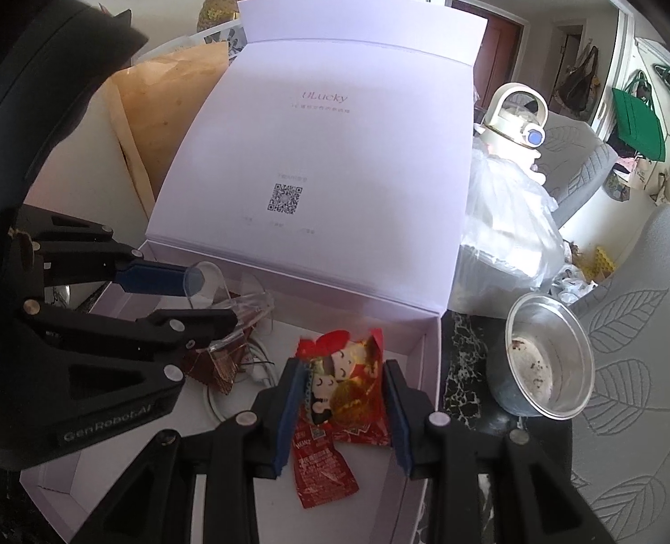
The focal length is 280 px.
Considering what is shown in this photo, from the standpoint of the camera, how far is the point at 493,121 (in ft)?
0.91

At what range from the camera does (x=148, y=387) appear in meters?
0.06

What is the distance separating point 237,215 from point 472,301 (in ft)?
0.60

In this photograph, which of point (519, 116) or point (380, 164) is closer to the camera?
point (380, 164)

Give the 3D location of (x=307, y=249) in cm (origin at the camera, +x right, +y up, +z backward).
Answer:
(-1.6, 1.4, -16.3)

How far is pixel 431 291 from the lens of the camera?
0.15 m

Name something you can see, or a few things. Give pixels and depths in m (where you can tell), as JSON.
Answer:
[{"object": "cartoon candy packet", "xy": [343, 383], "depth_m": 0.098}, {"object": "white box", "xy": [414, 342], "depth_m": 0.176}, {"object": "clear cup", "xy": [217, 293]}]

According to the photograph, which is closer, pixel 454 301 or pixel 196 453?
pixel 196 453

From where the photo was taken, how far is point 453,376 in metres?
0.19

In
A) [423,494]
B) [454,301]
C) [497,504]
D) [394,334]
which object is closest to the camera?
[497,504]

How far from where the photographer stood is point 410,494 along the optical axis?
9.4cm

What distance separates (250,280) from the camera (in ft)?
0.58

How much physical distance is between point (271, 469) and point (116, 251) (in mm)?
123

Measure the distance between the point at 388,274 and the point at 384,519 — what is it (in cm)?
14.2

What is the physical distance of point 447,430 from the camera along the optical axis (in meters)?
0.07

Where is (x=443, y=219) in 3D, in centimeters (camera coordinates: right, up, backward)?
(6.6, 3.3, -15.7)

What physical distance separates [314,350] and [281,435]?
5.2 centimetres

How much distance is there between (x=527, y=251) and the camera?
0.494ft
